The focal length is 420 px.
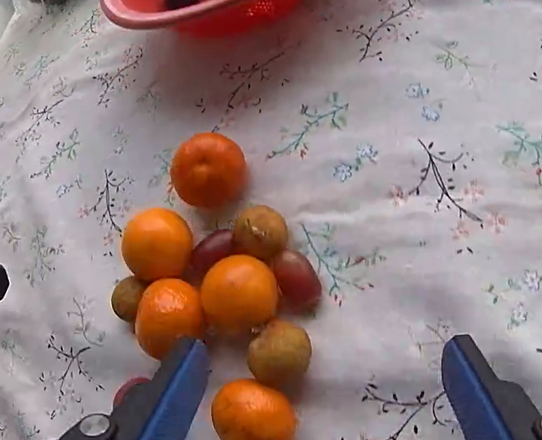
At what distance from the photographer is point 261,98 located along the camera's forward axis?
0.798 feet

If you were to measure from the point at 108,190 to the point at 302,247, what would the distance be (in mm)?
143

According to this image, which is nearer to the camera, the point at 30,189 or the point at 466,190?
the point at 466,190

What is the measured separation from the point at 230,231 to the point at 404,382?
109 millimetres

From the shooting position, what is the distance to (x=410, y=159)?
0.641ft

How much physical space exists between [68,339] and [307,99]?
20.5cm

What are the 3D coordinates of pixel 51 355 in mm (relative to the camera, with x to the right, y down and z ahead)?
(-148, 87, 242)

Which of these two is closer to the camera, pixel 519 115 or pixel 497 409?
pixel 497 409

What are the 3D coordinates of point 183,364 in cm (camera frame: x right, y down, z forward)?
(-2.3, 3.6, 10.1)

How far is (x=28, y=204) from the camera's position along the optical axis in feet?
0.95

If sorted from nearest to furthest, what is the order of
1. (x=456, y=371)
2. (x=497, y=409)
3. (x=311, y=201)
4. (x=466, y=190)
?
(x=497, y=409)
(x=456, y=371)
(x=466, y=190)
(x=311, y=201)

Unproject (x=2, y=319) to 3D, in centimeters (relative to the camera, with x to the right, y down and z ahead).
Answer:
(-20.9, 7.3, 26.9)

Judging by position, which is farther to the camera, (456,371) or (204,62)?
(204,62)

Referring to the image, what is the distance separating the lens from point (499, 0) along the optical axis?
210mm

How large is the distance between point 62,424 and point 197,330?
0.449 ft

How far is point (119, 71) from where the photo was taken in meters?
0.30

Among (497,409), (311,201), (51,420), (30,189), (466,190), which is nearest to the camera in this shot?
(497,409)

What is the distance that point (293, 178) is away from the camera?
8.46 inches

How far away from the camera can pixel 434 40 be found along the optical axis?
21.4 cm

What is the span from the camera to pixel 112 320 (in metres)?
0.23

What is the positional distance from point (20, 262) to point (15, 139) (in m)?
0.13

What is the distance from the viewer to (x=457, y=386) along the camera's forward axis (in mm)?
94

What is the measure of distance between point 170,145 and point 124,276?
0.279ft
